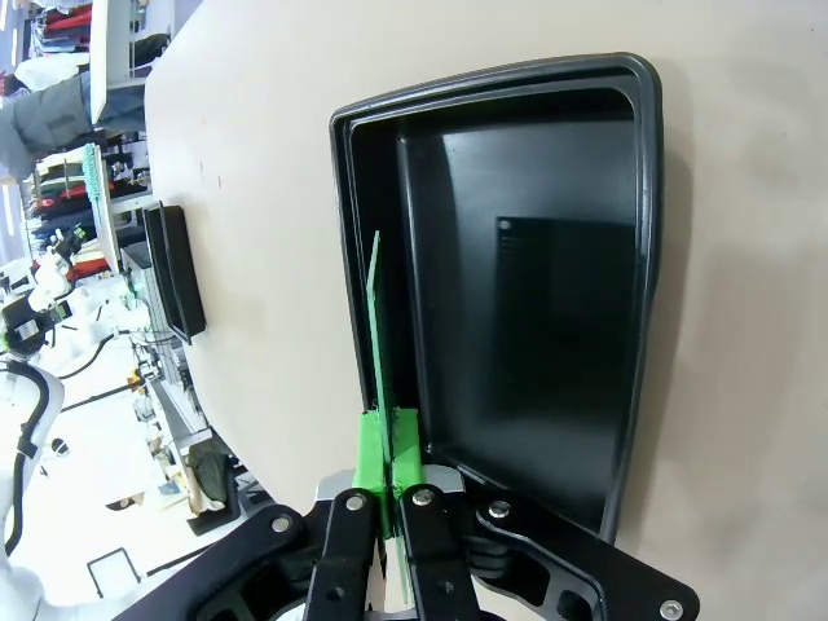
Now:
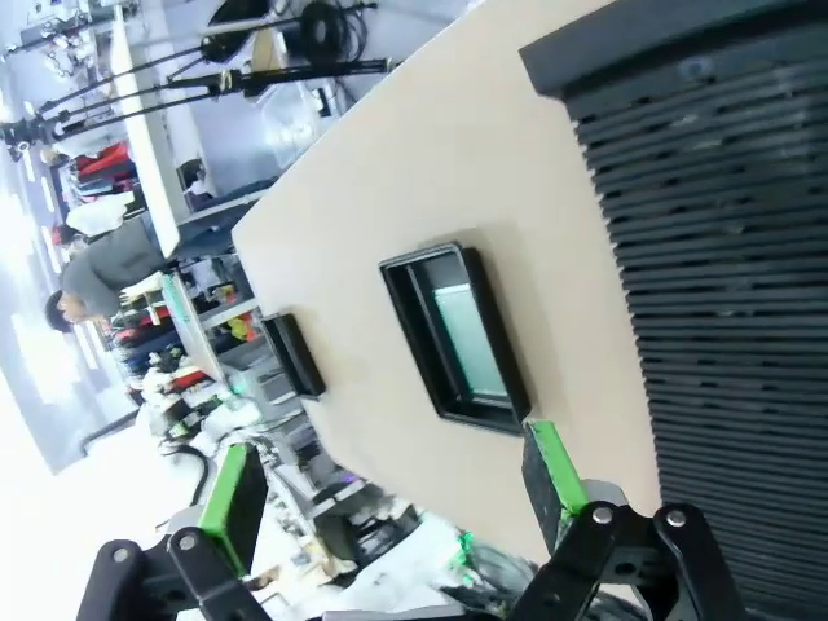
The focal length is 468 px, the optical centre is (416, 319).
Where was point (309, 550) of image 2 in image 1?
[177, 481]
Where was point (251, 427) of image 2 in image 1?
[139, 334]
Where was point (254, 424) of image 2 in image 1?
[142, 332]
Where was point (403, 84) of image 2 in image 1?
out of view
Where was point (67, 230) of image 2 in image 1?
[13, 82]
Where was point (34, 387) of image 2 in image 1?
out of view
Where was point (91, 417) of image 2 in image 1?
out of view
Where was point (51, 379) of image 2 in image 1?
out of view
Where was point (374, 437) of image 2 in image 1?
[254, 419]
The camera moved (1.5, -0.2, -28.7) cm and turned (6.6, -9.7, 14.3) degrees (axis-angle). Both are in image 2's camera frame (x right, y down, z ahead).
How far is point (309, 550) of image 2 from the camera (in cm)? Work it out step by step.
Match in image 1: (177, 481)
Lens distortion: too large to triangulate
Estimated depth ≈ 251.5 cm
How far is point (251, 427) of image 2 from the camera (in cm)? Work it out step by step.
Match in image 1: (139, 334)
Lens distortion: too large to triangulate
Estimated depth ≈ 245.1 cm
